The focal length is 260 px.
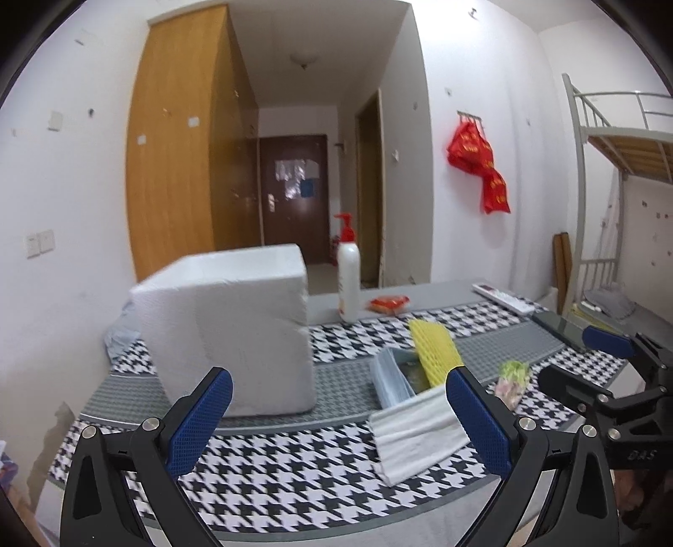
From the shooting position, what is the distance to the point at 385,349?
27.8 cm

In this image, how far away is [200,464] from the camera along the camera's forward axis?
0.189 meters

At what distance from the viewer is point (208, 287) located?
20.5 centimetres

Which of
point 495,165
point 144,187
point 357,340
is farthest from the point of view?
point 495,165

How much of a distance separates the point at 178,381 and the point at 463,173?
66.29 inches

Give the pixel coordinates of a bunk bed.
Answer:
(618, 177)

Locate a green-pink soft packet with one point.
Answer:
(512, 376)

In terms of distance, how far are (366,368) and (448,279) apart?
139.5cm

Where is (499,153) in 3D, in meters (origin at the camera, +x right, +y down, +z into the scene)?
(1.110, -0.956, 1.338)

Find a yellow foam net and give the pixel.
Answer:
[435,351]

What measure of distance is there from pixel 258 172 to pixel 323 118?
4.335 ft

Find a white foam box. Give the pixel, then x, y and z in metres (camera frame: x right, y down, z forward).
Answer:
(227,332), at (-0.102, 0.036, 0.221)

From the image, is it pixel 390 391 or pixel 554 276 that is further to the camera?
pixel 554 276

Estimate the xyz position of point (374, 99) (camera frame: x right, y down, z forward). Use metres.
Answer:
(0.333, -1.786, 1.899)

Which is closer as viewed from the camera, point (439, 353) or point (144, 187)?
point (439, 353)

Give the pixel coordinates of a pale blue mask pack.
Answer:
[390,381]

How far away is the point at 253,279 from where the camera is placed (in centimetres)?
21.2

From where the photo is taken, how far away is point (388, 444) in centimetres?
20.5

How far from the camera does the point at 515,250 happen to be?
1.606m

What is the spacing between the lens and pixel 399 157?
5.614ft

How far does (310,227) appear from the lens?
12.701 feet

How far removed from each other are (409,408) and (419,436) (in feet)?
0.100

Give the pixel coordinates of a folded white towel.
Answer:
(416, 433)
